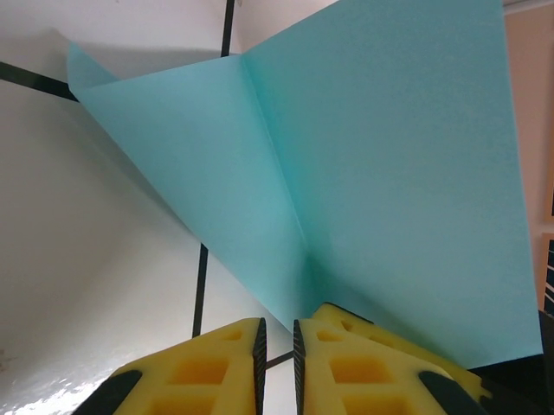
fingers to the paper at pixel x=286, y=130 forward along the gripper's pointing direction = 3.2 in
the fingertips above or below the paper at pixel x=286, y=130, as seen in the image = below
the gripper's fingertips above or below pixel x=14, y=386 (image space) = above
